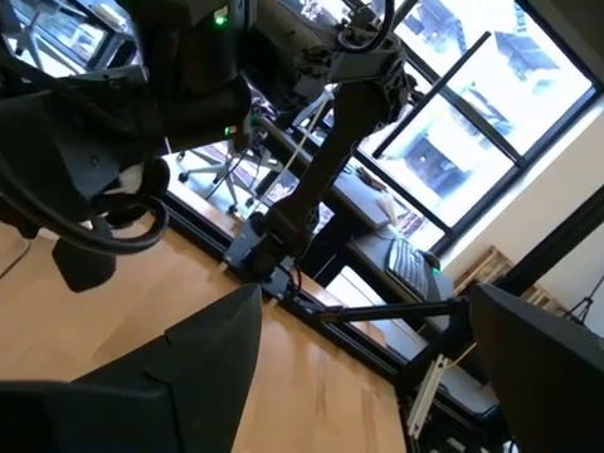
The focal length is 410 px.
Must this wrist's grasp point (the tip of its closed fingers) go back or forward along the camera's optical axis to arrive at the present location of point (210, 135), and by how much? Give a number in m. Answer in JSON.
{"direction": "forward", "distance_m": 0.155}

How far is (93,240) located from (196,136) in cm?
9.0

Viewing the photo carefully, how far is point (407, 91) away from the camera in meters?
0.46

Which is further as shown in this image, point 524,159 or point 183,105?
point 524,159

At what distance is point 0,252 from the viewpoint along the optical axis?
0.45m

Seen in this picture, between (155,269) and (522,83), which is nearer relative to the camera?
(155,269)

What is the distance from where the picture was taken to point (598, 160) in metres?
2.70

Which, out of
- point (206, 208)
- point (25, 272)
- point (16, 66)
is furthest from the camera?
point (206, 208)

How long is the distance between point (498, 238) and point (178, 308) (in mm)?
2948

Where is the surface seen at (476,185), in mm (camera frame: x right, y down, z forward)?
(1381, -323, 3142)

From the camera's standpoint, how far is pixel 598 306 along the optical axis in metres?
2.71

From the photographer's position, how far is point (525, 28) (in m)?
2.76

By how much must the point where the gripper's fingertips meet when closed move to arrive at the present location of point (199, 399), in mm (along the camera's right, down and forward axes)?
(-34, 9, -40)

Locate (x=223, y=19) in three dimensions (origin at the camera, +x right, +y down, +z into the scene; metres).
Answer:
(-0.043, -0.113, 0.226)

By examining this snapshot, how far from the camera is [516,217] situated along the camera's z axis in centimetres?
292.9

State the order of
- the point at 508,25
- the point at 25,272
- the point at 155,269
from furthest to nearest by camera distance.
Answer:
the point at 508,25, the point at 155,269, the point at 25,272

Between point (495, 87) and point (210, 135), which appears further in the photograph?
point (495, 87)

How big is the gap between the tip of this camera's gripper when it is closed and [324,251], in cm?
100.6

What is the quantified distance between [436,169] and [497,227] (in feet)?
2.11

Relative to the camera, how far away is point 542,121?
292.4 cm

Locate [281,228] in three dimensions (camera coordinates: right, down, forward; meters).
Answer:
(-0.034, 0.003, 0.696)

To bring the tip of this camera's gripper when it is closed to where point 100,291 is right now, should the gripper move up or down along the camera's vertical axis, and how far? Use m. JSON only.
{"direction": "down", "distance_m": 0.057}

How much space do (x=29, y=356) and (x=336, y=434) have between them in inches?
15.59

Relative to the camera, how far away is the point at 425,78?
2.96 m

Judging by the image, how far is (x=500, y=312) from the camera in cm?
8.8

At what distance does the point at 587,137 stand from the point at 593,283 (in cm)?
101.5

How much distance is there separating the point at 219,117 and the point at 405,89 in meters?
0.28
